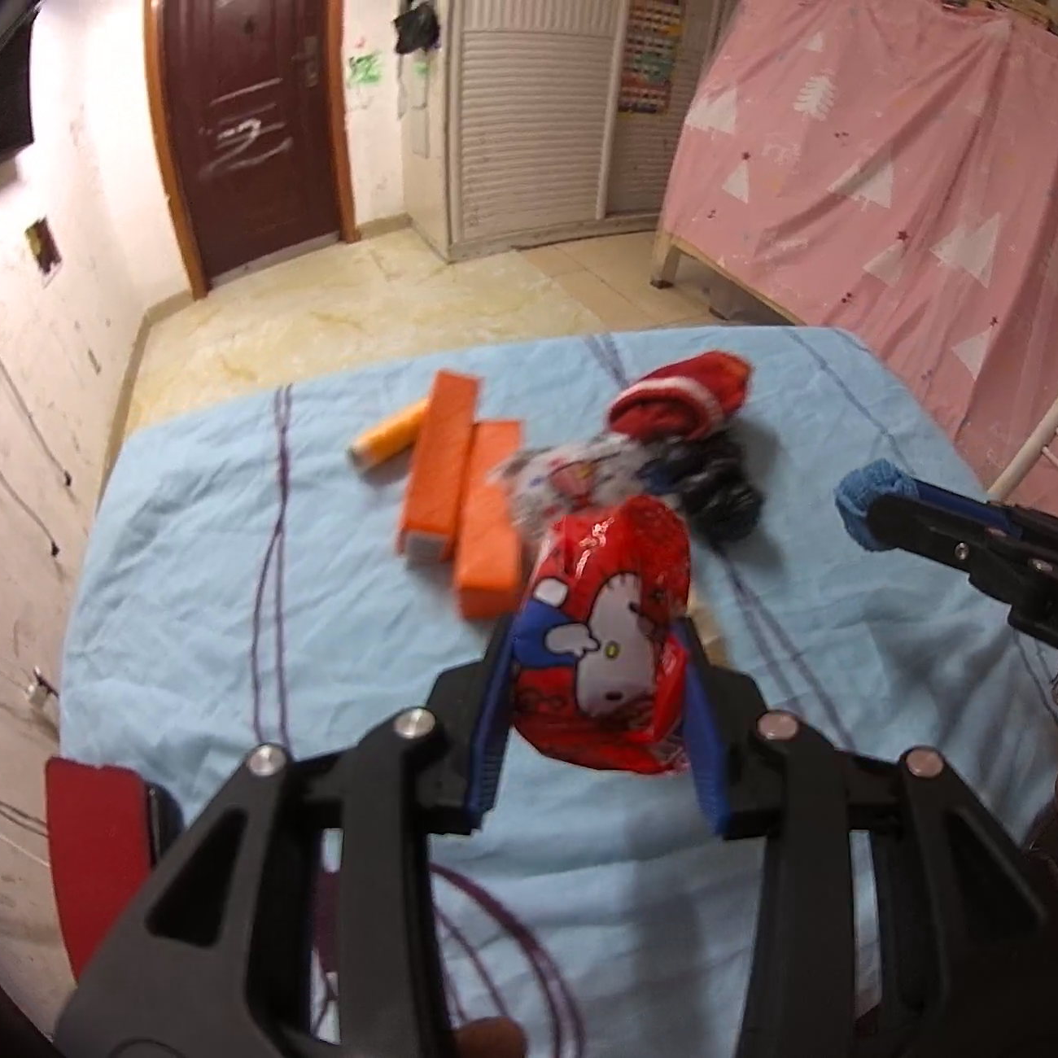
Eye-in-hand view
- With y measured upward from the image's bottom edge, which of the yellow tube or the cartoon-print plastic wrapper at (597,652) comes first when sorting by y ascending?
- the cartoon-print plastic wrapper
- Counting sideways only, which of the yellow tube or the cartoon-print plastic wrapper sits farther from the right side of the frame?
- the yellow tube
- If every pixel's y is replaced by the image height minus y, which side of the cartoon-print plastic wrapper does the yellow tube land on, right or left?
- left
- Consider two claims. First: the yellow tube is farther from the lens than the cartoon-print plastic wrapper. Second: the cartoon-print plastic wrapper is farther from the lens than the yellow tube. Which one is correct, the first claim or the second claim?
- the first claim
- If both were the same real size, which would look smaller in the photo: the cartoon-print plastic wrapper or the yellow tube?
- the yellow tube
